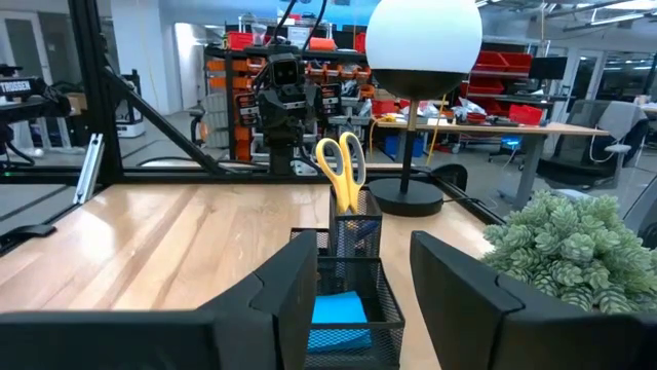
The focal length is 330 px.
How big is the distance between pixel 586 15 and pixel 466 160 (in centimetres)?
285.4

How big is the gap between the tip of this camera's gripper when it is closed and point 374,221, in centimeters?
25.1

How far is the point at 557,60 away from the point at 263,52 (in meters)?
3.687

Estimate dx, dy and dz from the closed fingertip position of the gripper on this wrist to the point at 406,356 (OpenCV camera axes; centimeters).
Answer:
(5.9, 13.5, 19.0)

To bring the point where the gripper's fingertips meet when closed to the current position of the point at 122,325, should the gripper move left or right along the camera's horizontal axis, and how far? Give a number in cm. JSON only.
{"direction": "left", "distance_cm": 3.2}

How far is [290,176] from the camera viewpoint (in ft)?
2.471

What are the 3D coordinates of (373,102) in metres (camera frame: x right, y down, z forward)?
(0.339, -0.666, 2.578)

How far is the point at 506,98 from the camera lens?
166.49 inches

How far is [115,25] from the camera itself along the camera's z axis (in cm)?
483.2

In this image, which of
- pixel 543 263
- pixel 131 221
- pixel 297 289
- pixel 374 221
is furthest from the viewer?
pixel 131 221

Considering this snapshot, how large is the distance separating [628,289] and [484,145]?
16.964ft

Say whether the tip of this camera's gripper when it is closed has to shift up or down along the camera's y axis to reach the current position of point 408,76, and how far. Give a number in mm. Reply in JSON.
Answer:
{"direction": "up", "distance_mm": 199}

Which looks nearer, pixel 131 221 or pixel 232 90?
pixel 131 221

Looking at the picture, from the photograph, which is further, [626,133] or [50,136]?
[50,136]

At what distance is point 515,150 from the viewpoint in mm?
4366

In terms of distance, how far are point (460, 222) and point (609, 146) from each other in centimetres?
271.0

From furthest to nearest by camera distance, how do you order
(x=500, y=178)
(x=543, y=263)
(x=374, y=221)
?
1. (x=500, y=178)
2. (x=374, y=221)
3. (x=543, y=263)

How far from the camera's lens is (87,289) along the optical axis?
1.209 ft

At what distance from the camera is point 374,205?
389 millimetres

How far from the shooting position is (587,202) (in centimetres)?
29.9

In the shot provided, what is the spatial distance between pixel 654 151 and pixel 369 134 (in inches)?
184.94

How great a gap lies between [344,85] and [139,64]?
14.040 ft

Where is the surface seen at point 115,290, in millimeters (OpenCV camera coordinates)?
(-242, 116, 369)

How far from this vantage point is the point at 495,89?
452.3 cm

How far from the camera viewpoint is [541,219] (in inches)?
11.74

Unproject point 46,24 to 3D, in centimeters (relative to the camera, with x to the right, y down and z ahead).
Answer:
(-399.4, -230.5, 461.1)
